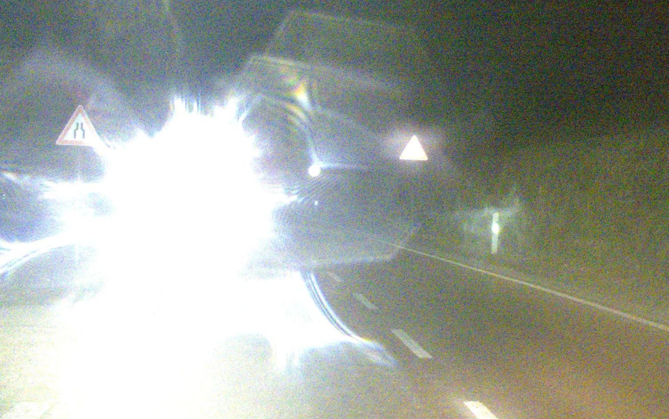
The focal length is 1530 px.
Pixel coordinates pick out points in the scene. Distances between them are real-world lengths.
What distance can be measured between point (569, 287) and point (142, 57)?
910 cm

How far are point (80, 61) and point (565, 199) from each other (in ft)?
31.5

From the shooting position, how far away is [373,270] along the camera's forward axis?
153 feet

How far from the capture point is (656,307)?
19.6 m

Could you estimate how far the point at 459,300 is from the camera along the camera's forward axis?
46576mm

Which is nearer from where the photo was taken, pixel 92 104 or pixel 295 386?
pixel 295 386

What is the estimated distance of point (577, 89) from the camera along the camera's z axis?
4457cm

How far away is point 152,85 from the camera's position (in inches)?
1113

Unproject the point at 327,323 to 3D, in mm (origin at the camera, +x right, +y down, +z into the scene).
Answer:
(-80, 1309, 17750)

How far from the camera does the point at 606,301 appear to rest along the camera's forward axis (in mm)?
21391

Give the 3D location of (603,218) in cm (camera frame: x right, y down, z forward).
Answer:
(468, 16, 2665)

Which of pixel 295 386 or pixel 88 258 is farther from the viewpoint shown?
pixel 88 258

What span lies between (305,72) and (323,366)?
33681 mm

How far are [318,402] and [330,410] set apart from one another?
2.33 feet

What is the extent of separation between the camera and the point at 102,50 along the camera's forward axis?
92.0ft

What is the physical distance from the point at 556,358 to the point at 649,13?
24611 millimetres

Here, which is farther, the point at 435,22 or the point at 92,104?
the point at 435,22

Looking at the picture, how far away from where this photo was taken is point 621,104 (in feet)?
140

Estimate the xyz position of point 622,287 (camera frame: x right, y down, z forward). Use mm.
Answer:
(4229, 1129, 22541)

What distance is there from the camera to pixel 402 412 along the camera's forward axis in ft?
34.8

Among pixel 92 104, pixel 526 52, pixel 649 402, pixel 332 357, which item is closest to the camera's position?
pixel 649 402

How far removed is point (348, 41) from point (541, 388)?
35.1 metres

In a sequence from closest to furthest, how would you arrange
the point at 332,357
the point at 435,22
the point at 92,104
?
the point at 332,357, the point at 92,104, the point at 435,22
